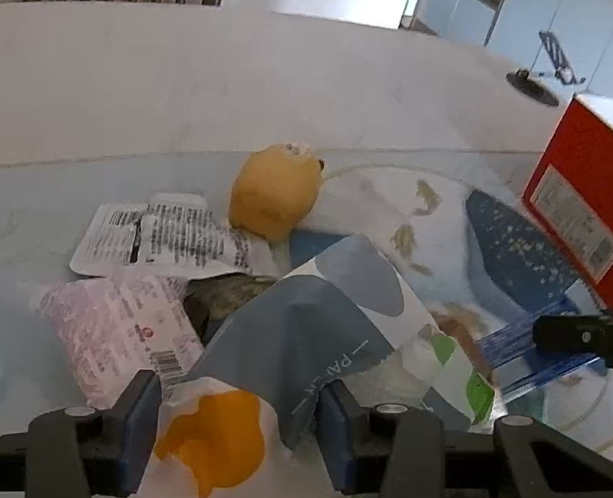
How far does the point @ (x=276, y=190) lie from the point of view of this shot? Report lengths in cm. Just the number.
33.2
Is it the case that the pink packet @ (x=126, y=329) lies farther from the camera than the tissue pack @ (x=303, y=348)?
Yes
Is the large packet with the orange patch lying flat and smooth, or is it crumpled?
It is crumpled, with folds and creases across it.
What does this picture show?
A close view from a gripper shows several packets, a yellowish rounded object and part of a red box gathered on a pale patterned surface.
